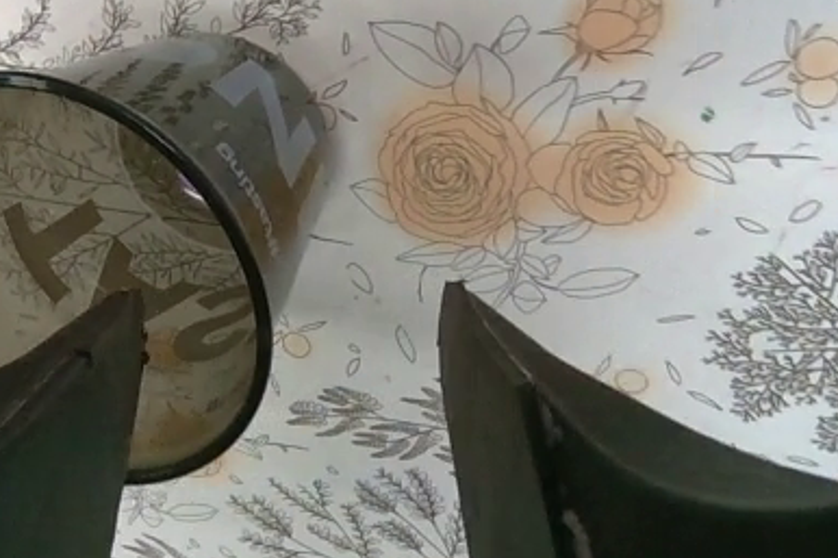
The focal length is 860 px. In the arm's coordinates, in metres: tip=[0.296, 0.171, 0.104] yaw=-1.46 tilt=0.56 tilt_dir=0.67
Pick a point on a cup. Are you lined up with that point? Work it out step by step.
Cup: pixel (29, 213)
Spot straight below the gripper: (296, 301)
Offset right in the image ~ -0.081 m
Offset up in the image ~ -0.008 m, after correcting for the viewing angle (in raw pixels, the point is above the landing spot)
Image right, in the arm's axes = (cos(yaw), sin(yaw)) = (cos(-1.46), sin(-1.46)) = (0.111, -0.994)
Image up, in the arm's axes = (-sin(yaw), cos(yaw)) = (0.994, 0.111)
Move = offset right * image right + offset up * image up = -0.081 * (0.111, -0.994) + (-0.008) * (0.994, 0.111) = (-0.017, 0.080) m
Goal = tip + move = (0.296, 0.171) + (-0.017, 0.080) = (0.279, 0.251) m
Distance to move = sqrt((-0.017)**2 + 0.080**2) = 0.082 m
Lined up (within 0.02 m)? 0.082 >= 0.02, so no
